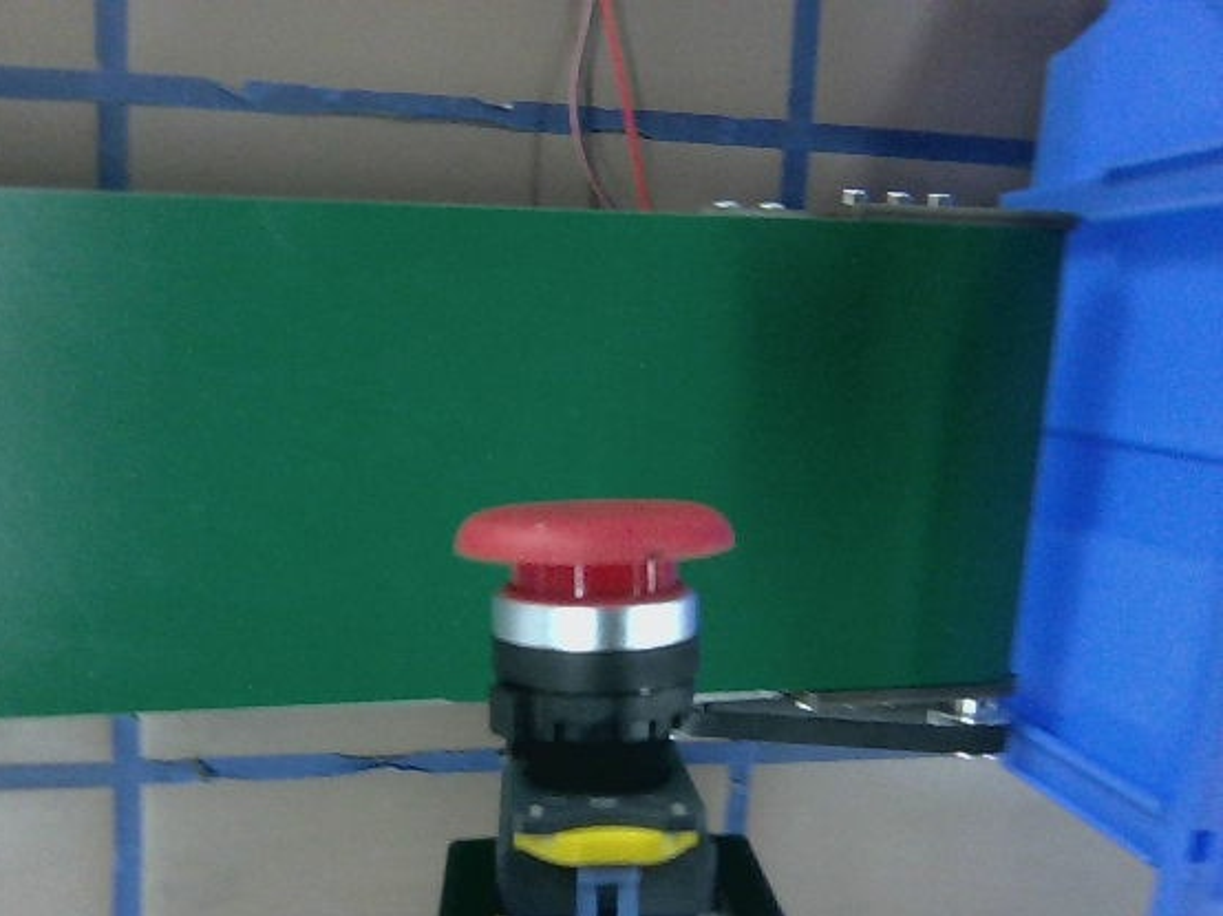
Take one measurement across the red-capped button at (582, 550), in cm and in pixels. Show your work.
Physical size ≈ 4.0 cm
Edges: (458, 550), (725, 550)
Apparent size = 725 − 458 = 267 px
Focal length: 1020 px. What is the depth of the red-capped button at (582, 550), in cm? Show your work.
Distance from the camera = focal length × physical size / apparent size = 1020 × 4.0 / 267 = 15.3 cm
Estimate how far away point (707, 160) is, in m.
0.36
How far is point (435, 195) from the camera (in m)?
0.35
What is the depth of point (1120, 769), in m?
0.31
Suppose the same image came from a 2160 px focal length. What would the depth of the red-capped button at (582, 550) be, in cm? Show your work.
Distance from the camera = focal length × physical size / apparent size = 2160 × 4.0 / 267 = 32.4 cm
